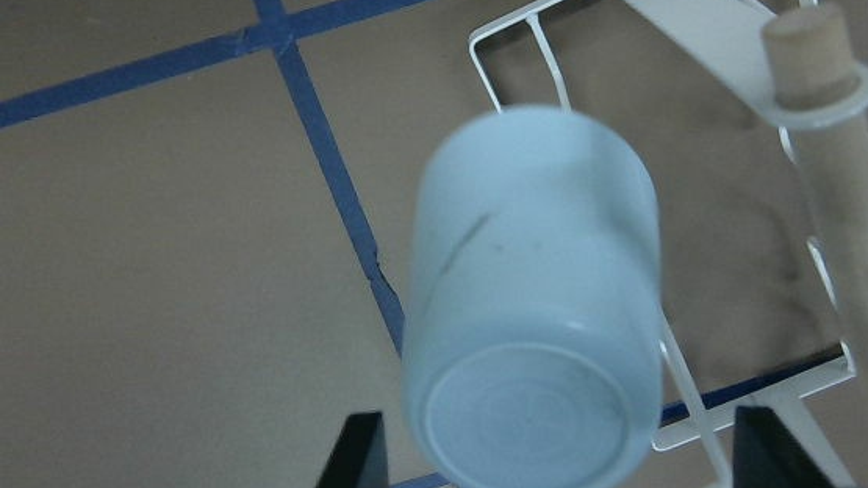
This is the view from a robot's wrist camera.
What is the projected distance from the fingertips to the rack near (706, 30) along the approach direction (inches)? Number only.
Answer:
1.1
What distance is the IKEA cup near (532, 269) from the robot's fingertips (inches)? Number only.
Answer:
1.5
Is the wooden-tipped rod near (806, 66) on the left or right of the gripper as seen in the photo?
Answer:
right
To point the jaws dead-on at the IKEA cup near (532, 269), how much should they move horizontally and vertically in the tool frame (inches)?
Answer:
0.2 to the left; 1.4 up
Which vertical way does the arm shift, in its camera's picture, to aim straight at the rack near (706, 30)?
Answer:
up
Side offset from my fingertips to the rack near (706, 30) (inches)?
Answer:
1.5 to the right
